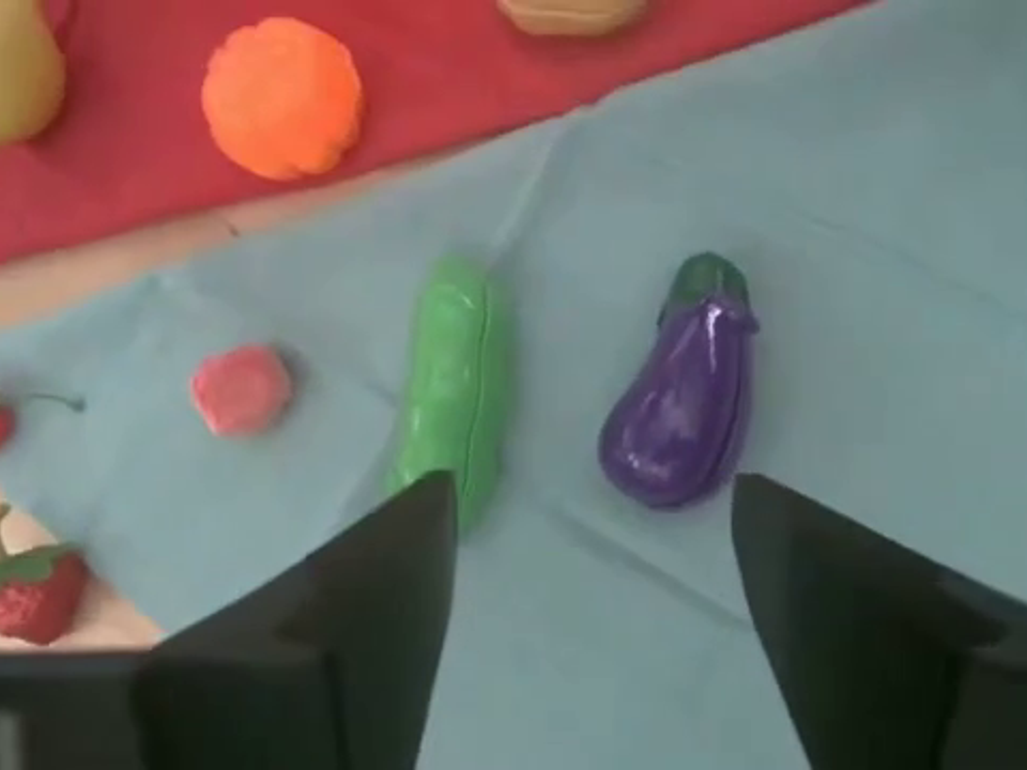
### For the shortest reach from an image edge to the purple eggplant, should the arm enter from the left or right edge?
Right

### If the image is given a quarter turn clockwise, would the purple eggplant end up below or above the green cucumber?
Below

